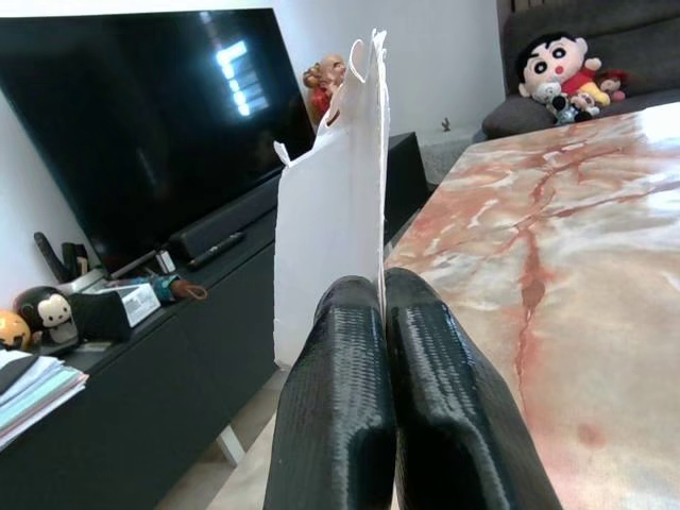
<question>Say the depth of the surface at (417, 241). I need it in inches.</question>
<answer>18.7 in</answer>
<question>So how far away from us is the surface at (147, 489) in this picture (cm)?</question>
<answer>85.3 cm</answer>
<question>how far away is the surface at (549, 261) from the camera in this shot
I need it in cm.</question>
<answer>35.4 cm</answer>
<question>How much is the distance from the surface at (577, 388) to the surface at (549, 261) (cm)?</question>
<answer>14.4 cm</answer>
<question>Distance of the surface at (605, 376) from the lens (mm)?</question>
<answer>236 mm</answer>
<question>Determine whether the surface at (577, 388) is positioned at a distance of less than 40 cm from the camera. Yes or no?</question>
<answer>yes</answer>
